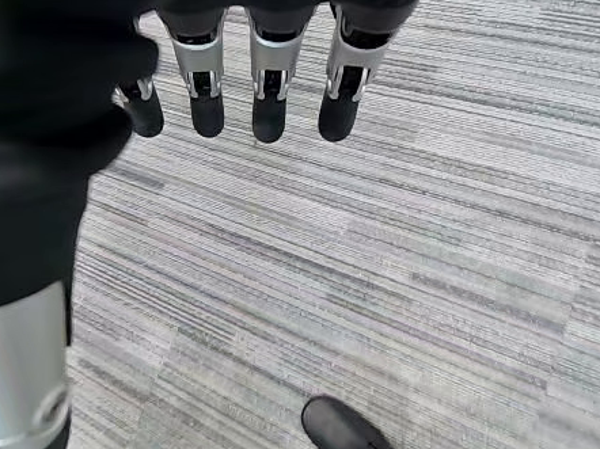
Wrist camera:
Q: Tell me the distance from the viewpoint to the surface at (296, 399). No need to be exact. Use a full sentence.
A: The depth of the surface at (296, 399) is 0.56 metres.
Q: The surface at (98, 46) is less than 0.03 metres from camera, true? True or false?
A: False
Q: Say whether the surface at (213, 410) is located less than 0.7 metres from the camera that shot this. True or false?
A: True
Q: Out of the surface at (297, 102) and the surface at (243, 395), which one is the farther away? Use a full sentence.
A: Comparing how far the surface at (297, 102) and the surface at (243, 395) are from the camera, the farther is the surface at (297, 102).
